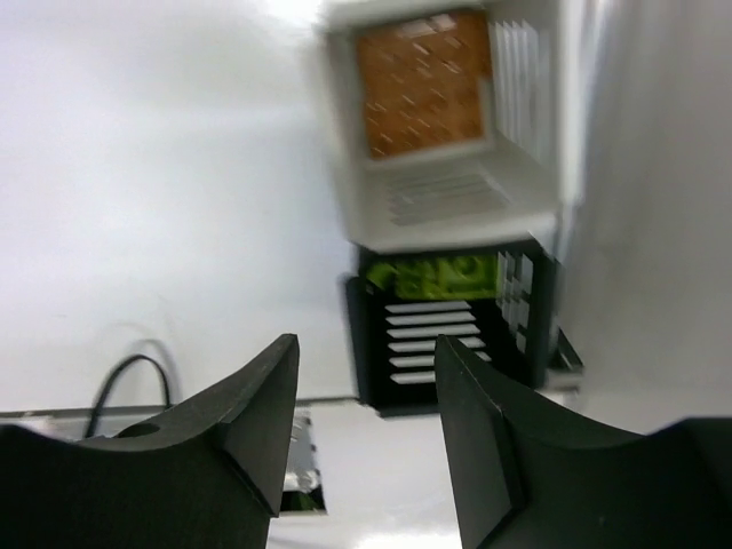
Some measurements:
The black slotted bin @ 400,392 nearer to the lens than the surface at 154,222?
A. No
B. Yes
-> B. Yes
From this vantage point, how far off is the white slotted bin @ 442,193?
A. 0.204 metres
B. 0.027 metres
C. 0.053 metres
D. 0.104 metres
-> A. 0.204 metres
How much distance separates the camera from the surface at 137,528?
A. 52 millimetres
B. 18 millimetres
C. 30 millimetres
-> A. 52 millimetres
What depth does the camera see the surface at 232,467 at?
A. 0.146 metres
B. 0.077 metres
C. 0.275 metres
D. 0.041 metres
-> B. 0.077 metres
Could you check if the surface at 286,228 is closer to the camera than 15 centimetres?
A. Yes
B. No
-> B. No
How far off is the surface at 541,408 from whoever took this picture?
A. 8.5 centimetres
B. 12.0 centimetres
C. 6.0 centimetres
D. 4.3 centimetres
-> A. 8.5 centimetres
